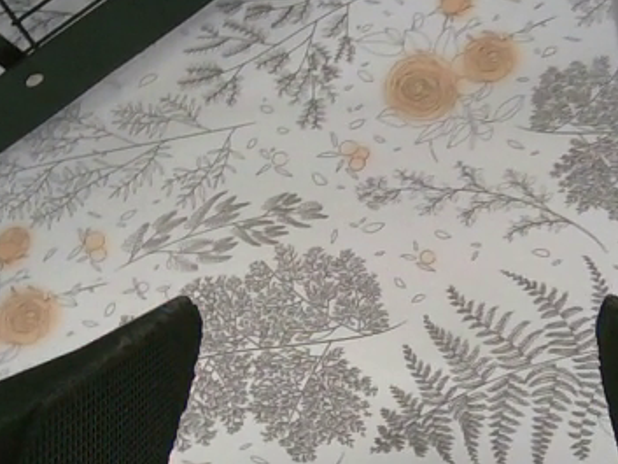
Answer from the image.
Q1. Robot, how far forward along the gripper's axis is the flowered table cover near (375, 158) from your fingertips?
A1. ~180 millimetres.

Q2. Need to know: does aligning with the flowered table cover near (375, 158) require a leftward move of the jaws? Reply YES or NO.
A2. YES.

